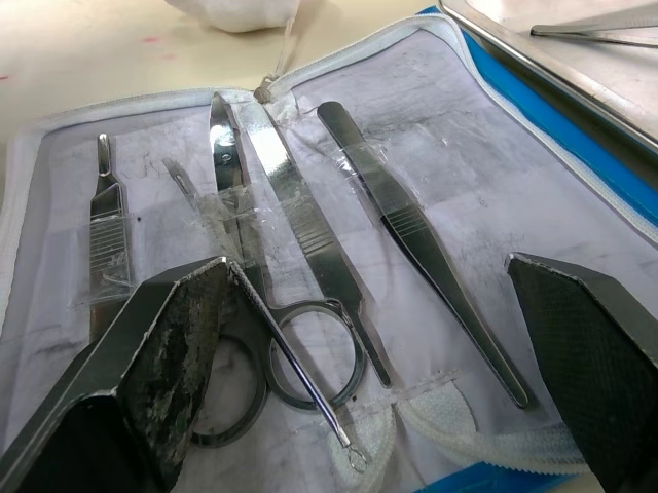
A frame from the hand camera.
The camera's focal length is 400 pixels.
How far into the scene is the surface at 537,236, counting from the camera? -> 4.4 inches
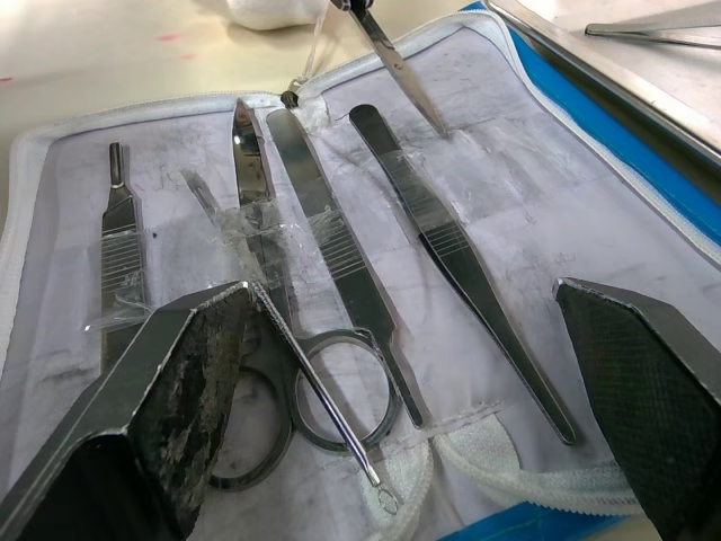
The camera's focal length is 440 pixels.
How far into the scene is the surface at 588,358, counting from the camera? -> 3.5 inches
